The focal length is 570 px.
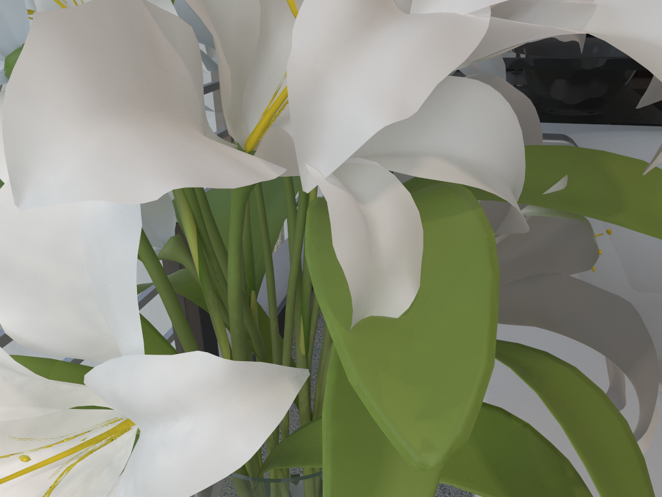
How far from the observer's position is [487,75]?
0.31 metres

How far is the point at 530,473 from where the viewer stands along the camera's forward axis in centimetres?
29

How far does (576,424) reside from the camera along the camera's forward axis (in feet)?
0.80

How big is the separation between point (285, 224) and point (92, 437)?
2.14m

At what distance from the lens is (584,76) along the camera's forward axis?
3.23 m

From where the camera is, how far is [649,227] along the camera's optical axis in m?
0.23

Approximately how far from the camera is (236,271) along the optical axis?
26cm

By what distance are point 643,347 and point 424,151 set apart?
157 mm

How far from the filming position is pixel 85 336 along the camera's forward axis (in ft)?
0.73

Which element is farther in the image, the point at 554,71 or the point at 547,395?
the point at 554,71

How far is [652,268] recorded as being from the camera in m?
2.02

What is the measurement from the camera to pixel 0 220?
0.20m

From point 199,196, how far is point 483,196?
0.17 metres

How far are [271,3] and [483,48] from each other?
77mm

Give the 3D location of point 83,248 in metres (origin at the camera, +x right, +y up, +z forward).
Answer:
(-0.09, 0.00, 0.20)

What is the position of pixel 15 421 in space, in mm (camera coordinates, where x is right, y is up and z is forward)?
(-131, -74, 238)

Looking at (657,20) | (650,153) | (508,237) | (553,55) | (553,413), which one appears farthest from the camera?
(553,55)

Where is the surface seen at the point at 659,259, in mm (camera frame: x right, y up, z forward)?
(1163, -58, 2028)

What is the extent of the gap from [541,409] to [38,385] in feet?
2.14

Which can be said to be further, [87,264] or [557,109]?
[557,109]

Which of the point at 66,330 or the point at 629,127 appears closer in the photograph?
the point at 66,330

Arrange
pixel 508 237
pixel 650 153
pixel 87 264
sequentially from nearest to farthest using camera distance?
pixel 87 264 < pixel 508 237 < pixel 650 153
